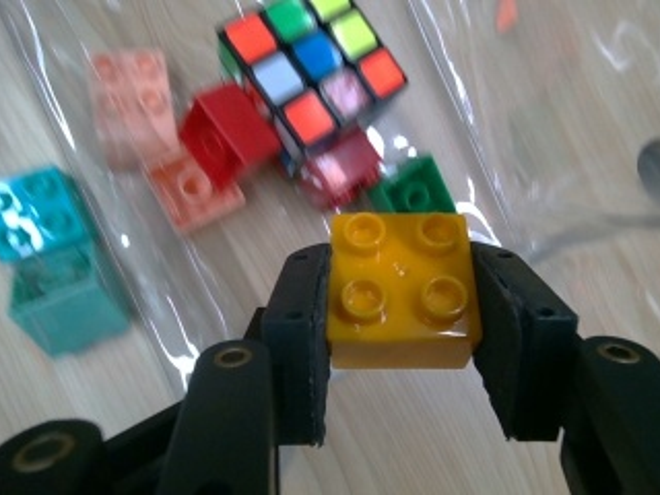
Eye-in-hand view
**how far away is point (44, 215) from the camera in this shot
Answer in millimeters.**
187

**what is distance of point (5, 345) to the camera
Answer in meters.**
0.199

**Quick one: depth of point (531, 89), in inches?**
10.2

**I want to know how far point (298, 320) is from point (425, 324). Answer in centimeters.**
3.1

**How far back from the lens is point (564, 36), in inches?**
10.6

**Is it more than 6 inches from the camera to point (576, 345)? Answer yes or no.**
no

